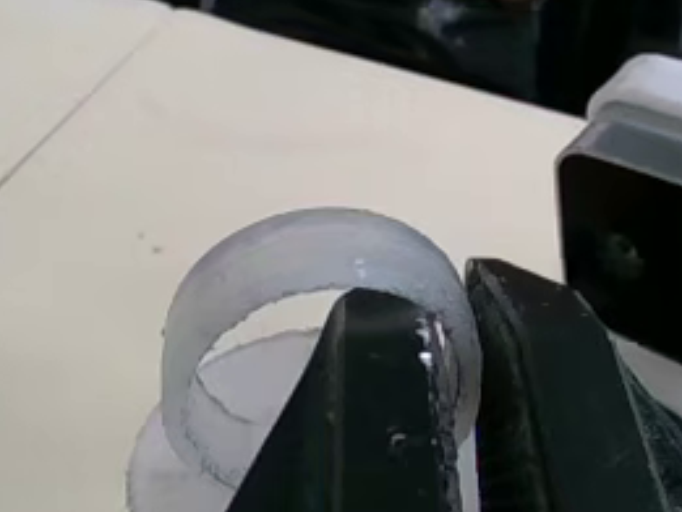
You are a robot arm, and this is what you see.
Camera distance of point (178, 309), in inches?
Depth: 4.4 inches.
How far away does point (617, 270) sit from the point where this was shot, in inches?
About 6.7 inches.
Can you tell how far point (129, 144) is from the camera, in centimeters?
Looks like 54.2 centimeters.
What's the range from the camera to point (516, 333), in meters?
Looks like 0.083 meters.
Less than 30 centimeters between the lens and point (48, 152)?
Nope
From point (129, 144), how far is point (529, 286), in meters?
Close to 0.473 meters.
